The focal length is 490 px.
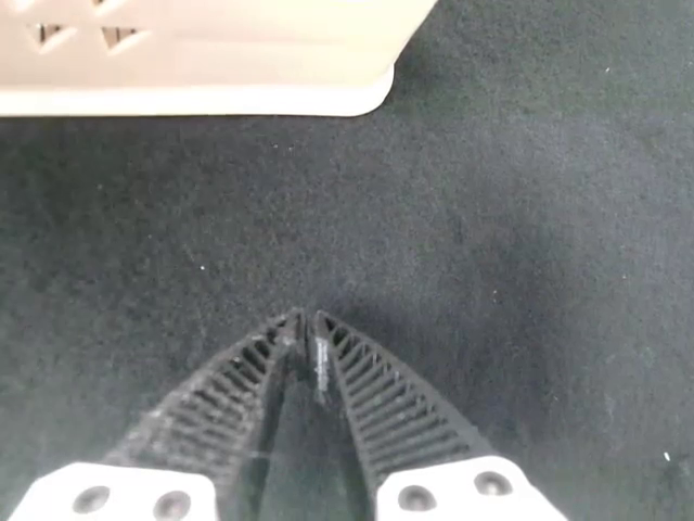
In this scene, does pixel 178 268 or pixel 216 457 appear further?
pixel 178 268

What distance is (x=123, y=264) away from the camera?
0.137m

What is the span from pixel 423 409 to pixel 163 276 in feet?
0.271

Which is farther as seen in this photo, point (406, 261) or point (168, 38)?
point (406, 261)

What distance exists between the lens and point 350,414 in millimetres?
94

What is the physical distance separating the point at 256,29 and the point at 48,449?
0.117m

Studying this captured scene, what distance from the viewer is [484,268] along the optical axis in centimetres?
16.2

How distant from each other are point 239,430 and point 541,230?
0.124 meters

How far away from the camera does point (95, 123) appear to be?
141mm

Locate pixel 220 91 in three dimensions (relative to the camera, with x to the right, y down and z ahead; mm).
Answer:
(-34, -46, 142)

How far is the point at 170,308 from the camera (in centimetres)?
13.8

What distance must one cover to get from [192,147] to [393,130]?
0.063m

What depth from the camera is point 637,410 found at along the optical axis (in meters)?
0.168

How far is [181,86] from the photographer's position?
5.36 inches

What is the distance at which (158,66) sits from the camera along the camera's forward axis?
0.415 ft

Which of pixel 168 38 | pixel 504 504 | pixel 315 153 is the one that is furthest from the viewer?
pixel 315 153

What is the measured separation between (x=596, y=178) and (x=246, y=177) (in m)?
0.122

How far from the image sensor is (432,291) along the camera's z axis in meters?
0.157

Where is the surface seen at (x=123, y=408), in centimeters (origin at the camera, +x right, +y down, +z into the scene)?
(-5.8, 4.1, 13.2)

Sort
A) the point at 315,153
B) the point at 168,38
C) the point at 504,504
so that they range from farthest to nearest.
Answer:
the point at 315,153 > the point at 168,38 > the point at 504,504

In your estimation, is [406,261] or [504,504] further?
[406,261]

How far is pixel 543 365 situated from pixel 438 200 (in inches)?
2.53

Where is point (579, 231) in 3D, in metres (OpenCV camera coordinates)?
(0.083, -0.007, 0.171)
